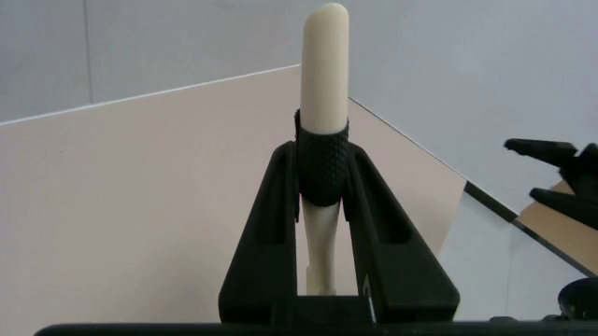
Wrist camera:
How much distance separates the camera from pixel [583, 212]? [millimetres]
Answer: About 304 millimetres
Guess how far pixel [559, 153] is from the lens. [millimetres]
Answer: About 353 millimetres
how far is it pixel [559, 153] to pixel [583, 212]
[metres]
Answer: About 0.08 metres
